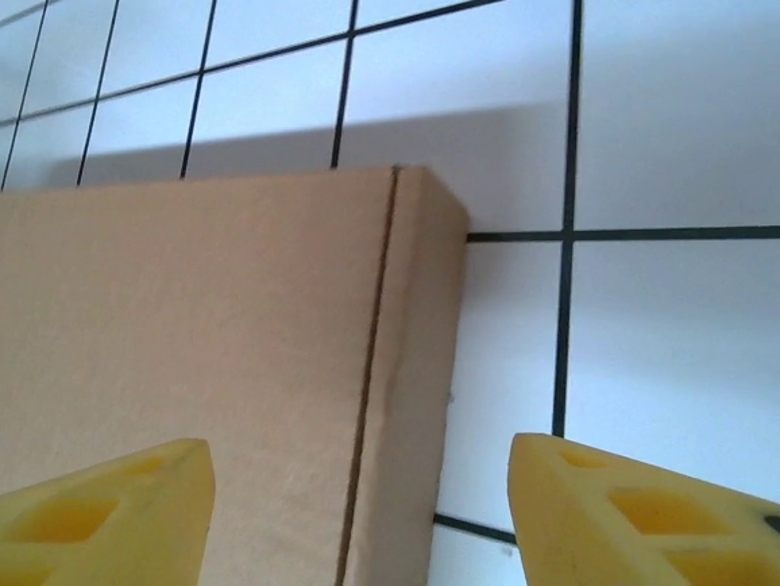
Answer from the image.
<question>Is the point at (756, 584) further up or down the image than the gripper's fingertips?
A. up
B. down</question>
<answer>B. down</answer>
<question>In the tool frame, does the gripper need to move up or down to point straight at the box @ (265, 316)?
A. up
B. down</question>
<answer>B. down</answer>
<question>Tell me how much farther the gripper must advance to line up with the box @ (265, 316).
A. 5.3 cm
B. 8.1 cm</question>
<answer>B. 8.1 cm</answer>
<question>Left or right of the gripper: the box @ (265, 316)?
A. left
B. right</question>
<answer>A. left</answer>
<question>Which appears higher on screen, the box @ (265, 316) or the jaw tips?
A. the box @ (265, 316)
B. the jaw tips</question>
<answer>A. the box @ (265, 316)</answer>
